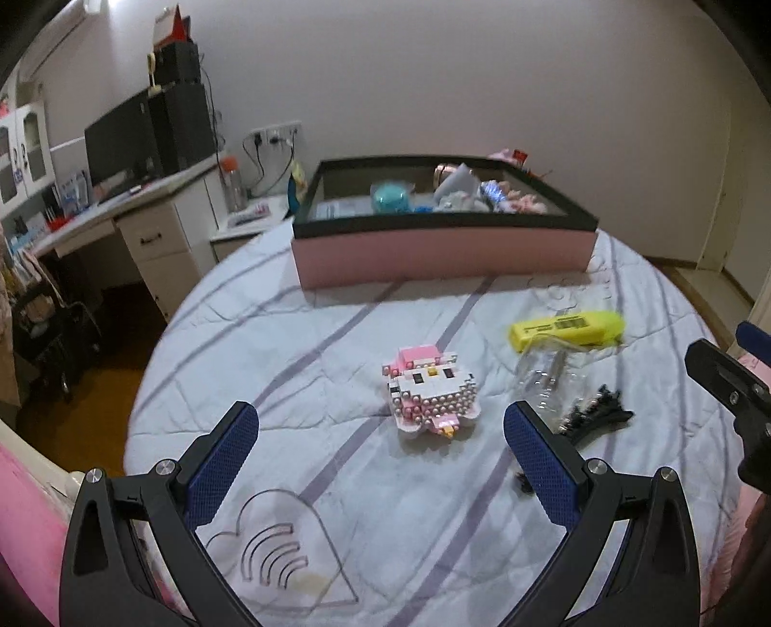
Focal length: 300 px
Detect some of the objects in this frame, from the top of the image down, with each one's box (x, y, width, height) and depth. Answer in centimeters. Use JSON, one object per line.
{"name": "black speaker", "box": [148, 82, 67, 95], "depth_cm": 72.3}
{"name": "teal round container", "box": [371, 181, 43, 33], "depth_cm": 30.5}
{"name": "pink box", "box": [292, 227, 305, 62], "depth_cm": 22.4}
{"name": "yellow highlighter", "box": [509, 311, 116, 41], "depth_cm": 17.1}
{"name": "clear plastic bag", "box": [513, 335, 74, 97], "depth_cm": 16.0}
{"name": "pink white block toy", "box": [382, 346, 98, 92], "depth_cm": 13.4}
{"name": "black hair clip", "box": [517, 384, 117, 110], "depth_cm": 12.8}

